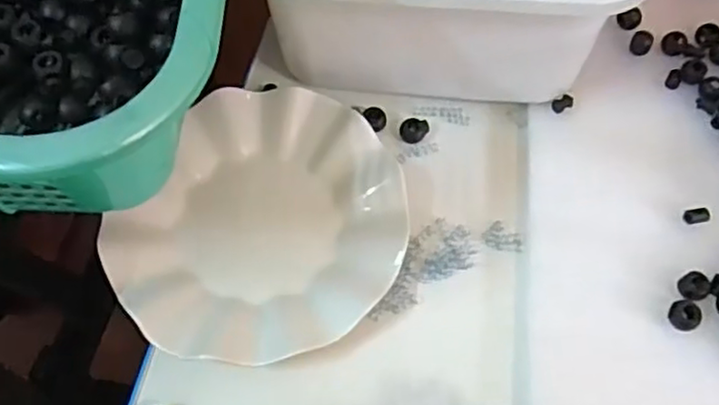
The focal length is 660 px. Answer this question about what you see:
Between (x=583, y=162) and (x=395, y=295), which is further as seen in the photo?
(x=583, y=162)

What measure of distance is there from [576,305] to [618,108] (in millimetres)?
154

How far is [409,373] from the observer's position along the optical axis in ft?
1.25

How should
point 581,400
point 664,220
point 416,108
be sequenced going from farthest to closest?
point 416,108 → point 664,220 → point 581,400

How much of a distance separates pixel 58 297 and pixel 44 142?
0.34 meters

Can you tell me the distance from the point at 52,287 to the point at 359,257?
0.27m

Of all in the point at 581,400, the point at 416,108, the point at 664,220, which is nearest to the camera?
the point at 581,400

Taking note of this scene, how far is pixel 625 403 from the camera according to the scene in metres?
0.37

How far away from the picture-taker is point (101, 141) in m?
0.22

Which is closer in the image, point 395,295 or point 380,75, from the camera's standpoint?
point 395,295

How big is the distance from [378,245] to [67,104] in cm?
19.1

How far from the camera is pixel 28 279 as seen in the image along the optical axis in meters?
0.50

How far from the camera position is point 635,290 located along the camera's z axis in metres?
0.40

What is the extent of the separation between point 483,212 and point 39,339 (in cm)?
34.9

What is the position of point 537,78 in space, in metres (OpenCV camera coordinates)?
(0.125, -0.086, 0.460)

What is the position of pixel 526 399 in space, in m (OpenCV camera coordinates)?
(0.094, 0.111, 0.373)

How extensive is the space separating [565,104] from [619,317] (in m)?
0.15

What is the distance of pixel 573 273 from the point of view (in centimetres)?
40.9

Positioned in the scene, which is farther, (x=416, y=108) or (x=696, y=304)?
(x=416, y=108)

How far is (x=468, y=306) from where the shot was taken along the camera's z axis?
0.41 metres

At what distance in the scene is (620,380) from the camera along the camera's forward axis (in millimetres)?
375

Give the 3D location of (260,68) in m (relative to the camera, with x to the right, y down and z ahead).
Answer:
(-0.074, -0.099, 0.489)

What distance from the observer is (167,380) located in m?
0.38
